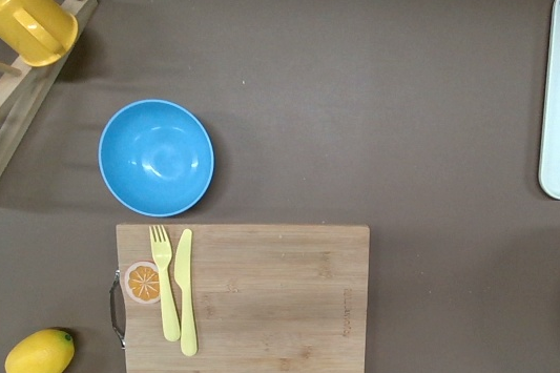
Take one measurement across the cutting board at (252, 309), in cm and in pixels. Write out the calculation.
True size ≈ 32.3 cm
Opposite edges: (124, 308), (365, 310)
Apparent size = √((365 - 124)² + (310 - 308)²) = 241 px
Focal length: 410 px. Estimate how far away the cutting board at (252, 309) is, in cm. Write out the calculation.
Depth = focal length · true size / apparent size = 410 · 32.3 / 241 = 55.0 cm
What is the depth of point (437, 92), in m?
0.51
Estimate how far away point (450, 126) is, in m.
0.52
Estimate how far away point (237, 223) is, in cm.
53.7
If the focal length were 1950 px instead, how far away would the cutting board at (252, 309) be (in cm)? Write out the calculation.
Depth = focal length · true size / apparent size = 1950 · 32.3 / 241 = 261.3 cm
